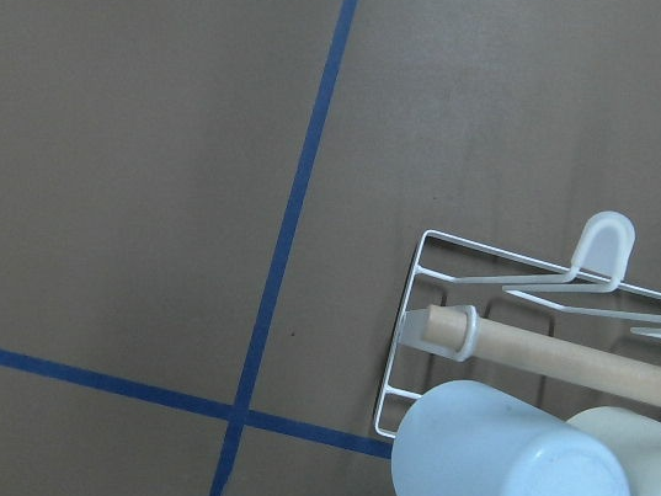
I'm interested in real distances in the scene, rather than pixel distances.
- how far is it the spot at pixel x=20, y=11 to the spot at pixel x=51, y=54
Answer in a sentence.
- From the spot at pixel x=20, y=11 to the spot at pixel x=51, y=54 it is 0.04 m.
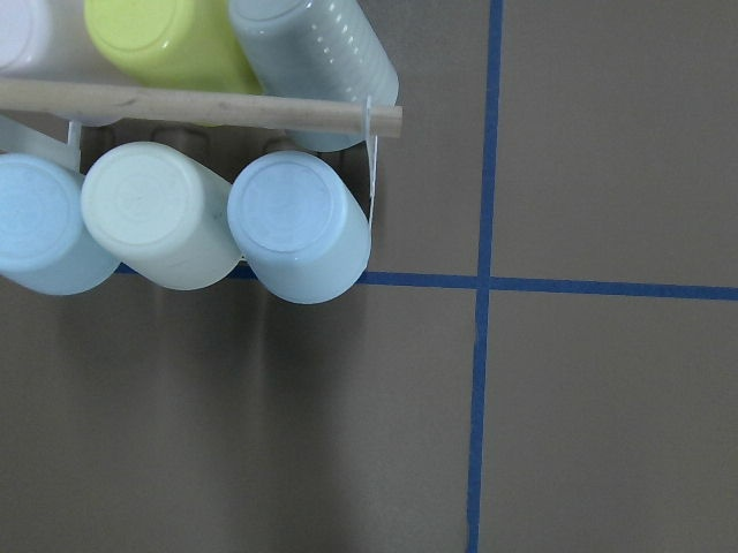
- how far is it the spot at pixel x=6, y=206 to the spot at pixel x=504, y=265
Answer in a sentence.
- From the spot at pixel x=6, y=206 to the spot at pixel x=504, y=265 it is 0.32 m.
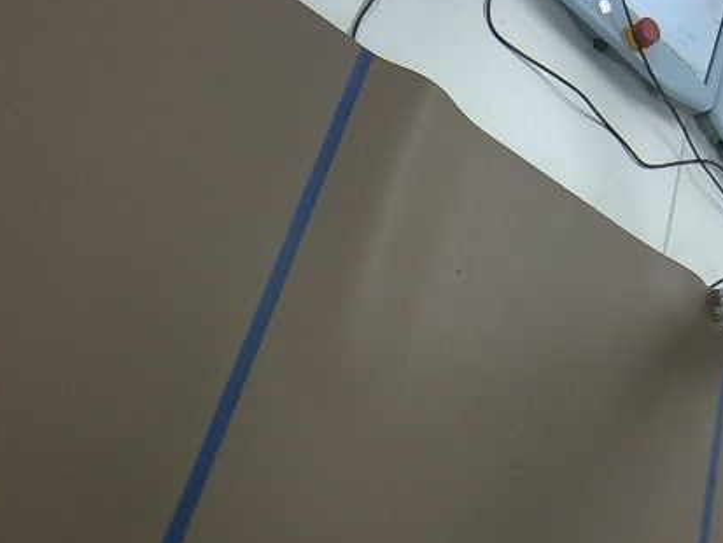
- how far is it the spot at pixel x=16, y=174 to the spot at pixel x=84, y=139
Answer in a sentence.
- From the spot at pixel x=16, y=174 to the spot at pixel x=84, y=139 it is 0.04 m.
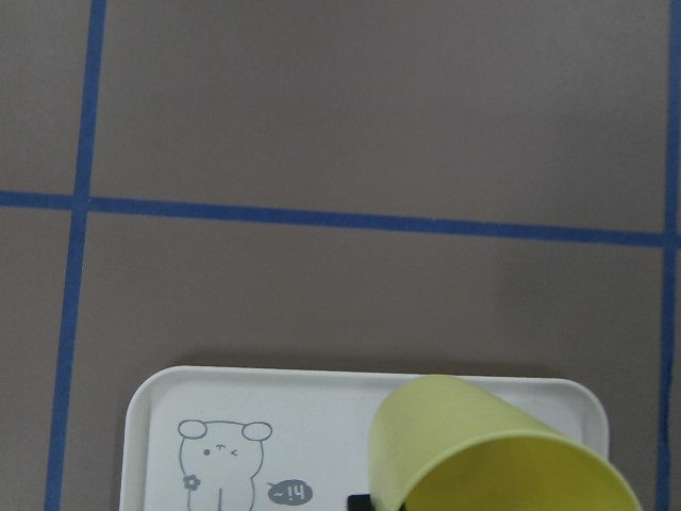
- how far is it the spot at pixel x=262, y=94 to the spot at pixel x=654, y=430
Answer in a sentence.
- From the spot at pixel x=262, y=94 to the spot at pixel x=654, y=430 it is 0.35 m.
